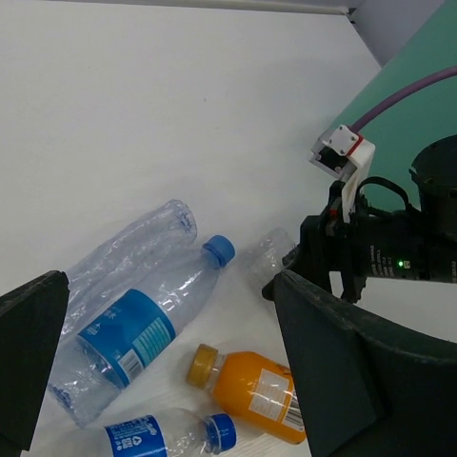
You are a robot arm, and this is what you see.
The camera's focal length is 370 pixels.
the bottle at (251,387) from gripper fingertips (cm):
22.6
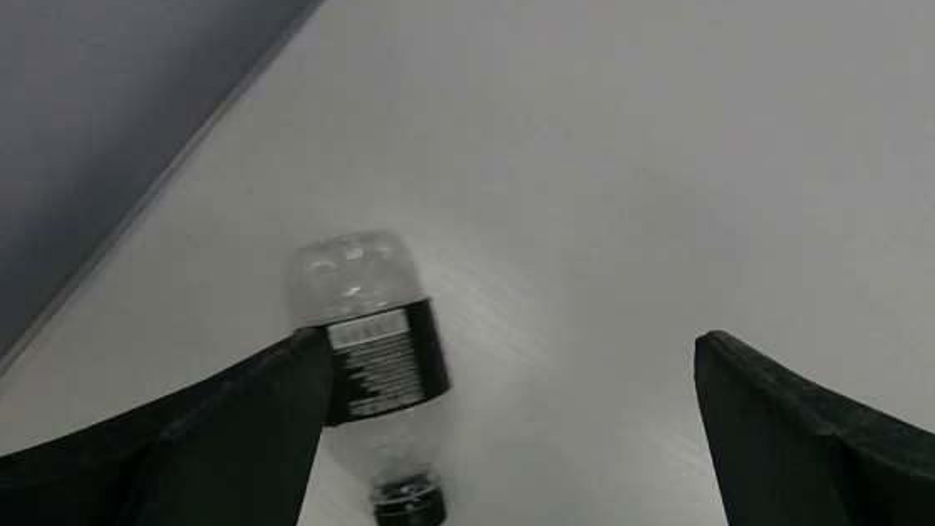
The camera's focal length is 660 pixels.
the bottle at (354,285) from gripper fingertips (cm):
14.4
